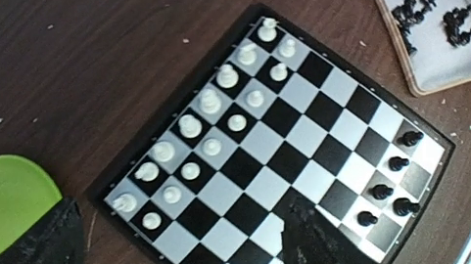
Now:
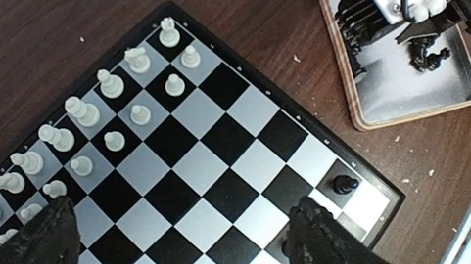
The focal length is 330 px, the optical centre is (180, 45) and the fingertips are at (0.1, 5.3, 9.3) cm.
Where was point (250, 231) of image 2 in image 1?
[349, 181]
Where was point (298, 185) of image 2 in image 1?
[379, 142]
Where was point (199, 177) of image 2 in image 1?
[306, 143]
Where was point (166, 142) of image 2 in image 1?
[278, 118]
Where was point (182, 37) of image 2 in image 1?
[278, 33]
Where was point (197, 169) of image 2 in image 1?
[304, 137]
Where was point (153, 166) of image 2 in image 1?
[270, 139]
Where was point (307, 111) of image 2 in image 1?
[378, 84]
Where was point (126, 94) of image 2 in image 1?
[240, 83]
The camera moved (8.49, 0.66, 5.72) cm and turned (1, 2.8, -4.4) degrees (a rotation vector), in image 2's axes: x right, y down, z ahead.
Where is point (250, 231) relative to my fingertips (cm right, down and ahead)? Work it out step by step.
Match in image 1: (349, 181)
Lens distortion: too large to triangulate
Estimated depth ~ 21.8 cm
Right of the camera ~ 5.3 cm
Down from the camera ~ 14.0 cm
From the fingertips = (right, down, depth) - fingertips = (5.3, 14.0, 21.8) - (0.1, 5.3, 9.3) = (5.2, 8.7, 12.5) cm
Would closing now pinch that exact spot? no
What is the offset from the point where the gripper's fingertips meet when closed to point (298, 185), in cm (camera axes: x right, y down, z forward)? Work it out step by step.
Match in image 1: (379, 142)
Lens distortion: too large to triangulate
Estimated depth ~ 23.1 cm
Right of the camera ~ 9.2 cm
Down from the camera ~ 10.9 cm
From the fingertips = (right, down, depth) - fingertips = (9.2, 10.9, 23.1) - (0.1, 5.3, 9.3) = (9.1, 5.6, 13.8) cm
Would closing now pinch that exact spot? no
